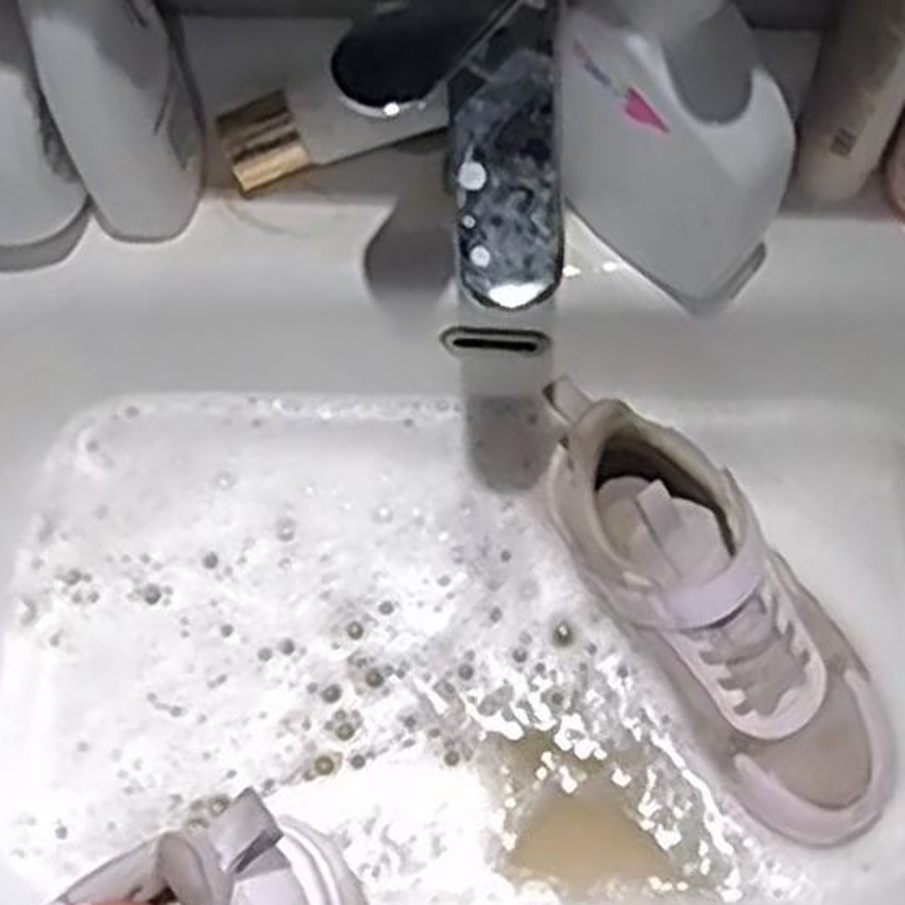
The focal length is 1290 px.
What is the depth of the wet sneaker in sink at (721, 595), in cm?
61.3
